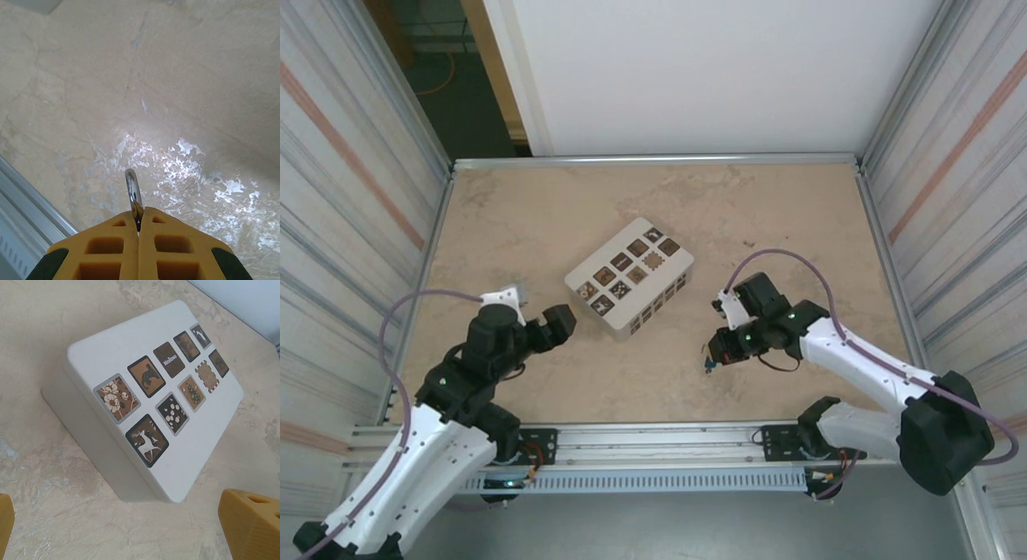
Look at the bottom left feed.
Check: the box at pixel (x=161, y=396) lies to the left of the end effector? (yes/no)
no

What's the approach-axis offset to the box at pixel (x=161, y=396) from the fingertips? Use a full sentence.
Ignoring sideways offset, the box at pixel (x=161, y=396) is ahead of the fingertips along the gripper's axis by 0.158 m.

